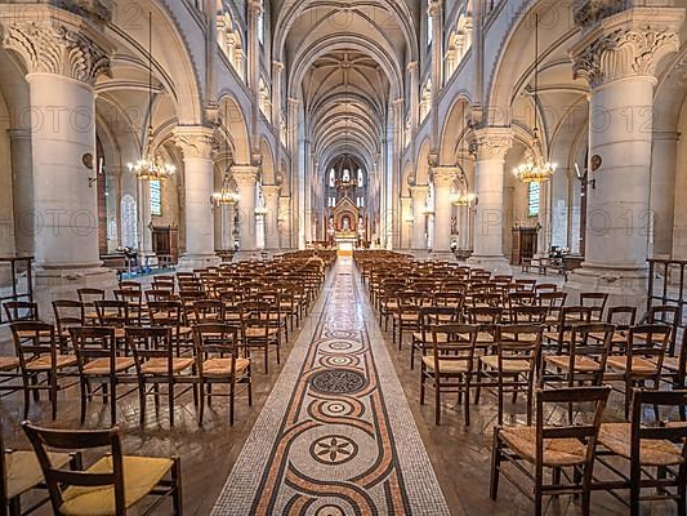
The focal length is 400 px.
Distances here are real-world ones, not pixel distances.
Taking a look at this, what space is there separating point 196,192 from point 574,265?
1497 centimetres

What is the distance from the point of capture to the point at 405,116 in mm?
28785

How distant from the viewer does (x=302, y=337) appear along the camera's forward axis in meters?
7.06

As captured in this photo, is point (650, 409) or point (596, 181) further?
point (596, 181)

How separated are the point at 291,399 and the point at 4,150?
47.6ft

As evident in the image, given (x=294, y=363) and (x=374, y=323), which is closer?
(x=294, y=363)

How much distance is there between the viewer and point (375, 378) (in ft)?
16.1

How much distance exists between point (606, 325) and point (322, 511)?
9.86ft

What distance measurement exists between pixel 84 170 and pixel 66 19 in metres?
2.37

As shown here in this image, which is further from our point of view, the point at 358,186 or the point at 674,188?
the point at 358,186

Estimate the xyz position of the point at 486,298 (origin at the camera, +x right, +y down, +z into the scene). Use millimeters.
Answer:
(2321, 660, 6360)

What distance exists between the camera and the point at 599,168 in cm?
684

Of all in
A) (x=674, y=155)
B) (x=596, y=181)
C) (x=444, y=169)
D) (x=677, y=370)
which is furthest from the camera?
(x=444, y=169)

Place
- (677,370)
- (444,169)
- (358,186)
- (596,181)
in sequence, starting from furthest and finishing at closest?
(358,186) > (444,169) > (596,181) > (677,370)

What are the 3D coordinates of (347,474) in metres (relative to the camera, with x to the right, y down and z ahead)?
(0.03, 1.59, 2.92)

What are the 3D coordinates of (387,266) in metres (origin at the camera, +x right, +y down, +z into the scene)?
(1.38, 0.27, 12.32)

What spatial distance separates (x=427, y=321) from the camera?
276 inches

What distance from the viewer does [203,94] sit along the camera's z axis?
41.1ft

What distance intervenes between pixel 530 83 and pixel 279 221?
60.9 feet

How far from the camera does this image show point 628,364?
11.5ft

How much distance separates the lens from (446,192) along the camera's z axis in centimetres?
1913

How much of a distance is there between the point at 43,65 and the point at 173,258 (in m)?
20.1

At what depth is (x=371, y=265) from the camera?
43.3 feet
